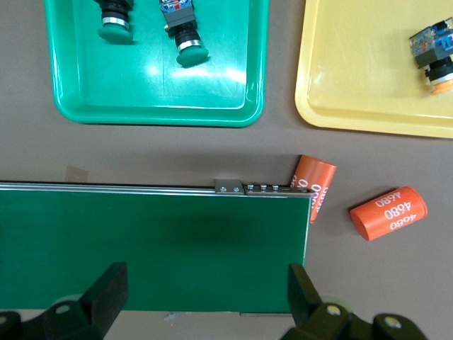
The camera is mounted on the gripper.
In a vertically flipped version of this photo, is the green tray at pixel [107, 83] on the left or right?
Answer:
Left.
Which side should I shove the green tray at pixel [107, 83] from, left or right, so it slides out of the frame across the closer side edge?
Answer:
Right.
